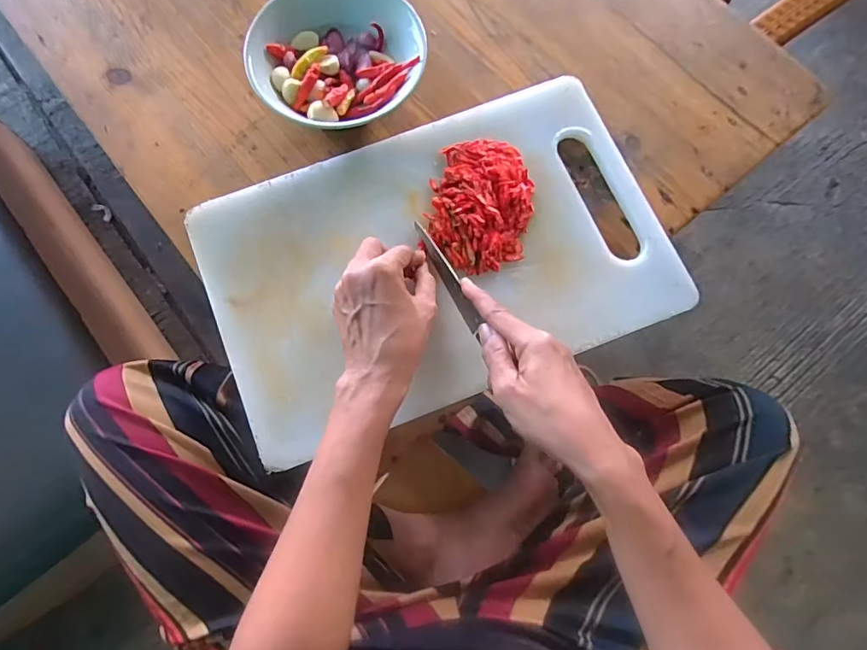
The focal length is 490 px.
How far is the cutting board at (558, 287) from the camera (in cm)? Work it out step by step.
Endpoints: (225, 352), (643, 190)
Physical size ≈ 39.8 cm
Size in the image = √((643 − 225)² + (352 − 190)²) = 448 px
Distance from the camera = focal length × physical size ÷ size in the image = 490 × 39.8 ÷ 448 = 43.5 cm
